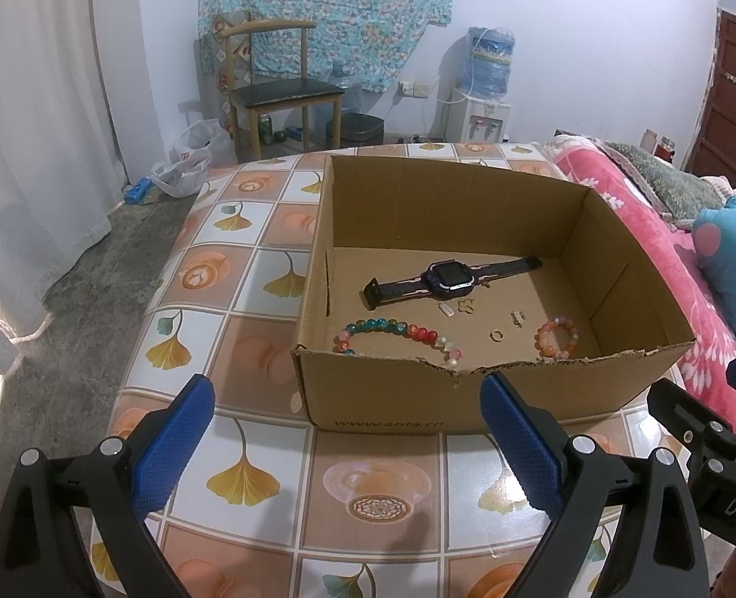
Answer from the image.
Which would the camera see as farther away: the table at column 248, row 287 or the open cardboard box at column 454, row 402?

The table is further.

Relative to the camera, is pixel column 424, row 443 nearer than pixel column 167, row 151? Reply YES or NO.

YES.

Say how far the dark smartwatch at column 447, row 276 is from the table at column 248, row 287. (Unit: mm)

~203 millimeters

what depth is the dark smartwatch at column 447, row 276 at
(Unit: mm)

The dark smartwatch at column 447, row 276 sits about 329 millimeters away.

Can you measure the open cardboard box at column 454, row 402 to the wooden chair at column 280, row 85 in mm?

Roughly 1439 millimeters.

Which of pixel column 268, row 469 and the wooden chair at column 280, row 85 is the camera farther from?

The wooden chair at column 280, row 85 is further away.

